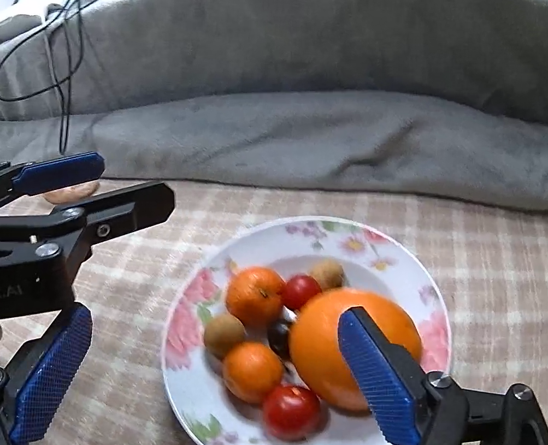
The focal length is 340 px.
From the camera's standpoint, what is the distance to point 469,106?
269 millimetres

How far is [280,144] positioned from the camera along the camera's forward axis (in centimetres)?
30.9

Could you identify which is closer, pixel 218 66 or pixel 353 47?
pixel 353 47

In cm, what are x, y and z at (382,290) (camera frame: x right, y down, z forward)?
(7.5, 4.6, 21.9)

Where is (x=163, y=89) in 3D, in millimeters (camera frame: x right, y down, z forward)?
(-116, -146, 332)

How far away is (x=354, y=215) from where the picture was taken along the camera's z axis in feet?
0.955

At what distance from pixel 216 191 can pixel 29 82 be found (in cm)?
31.7

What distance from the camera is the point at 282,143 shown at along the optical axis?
309 millimetres

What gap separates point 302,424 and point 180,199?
0.809ft

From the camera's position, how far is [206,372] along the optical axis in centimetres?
19.3

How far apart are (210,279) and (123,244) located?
122 mm

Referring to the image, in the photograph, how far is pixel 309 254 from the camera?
0.244 meters

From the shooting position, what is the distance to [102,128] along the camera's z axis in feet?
1.115

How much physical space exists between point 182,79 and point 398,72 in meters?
0.216

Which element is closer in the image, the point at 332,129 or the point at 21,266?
the point at 21,266

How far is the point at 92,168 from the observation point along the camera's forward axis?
0.614 ft

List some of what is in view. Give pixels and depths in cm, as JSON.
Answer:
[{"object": "white plate", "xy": [390, 254], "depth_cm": 22.3}]

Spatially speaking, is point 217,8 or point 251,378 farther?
point 217,8
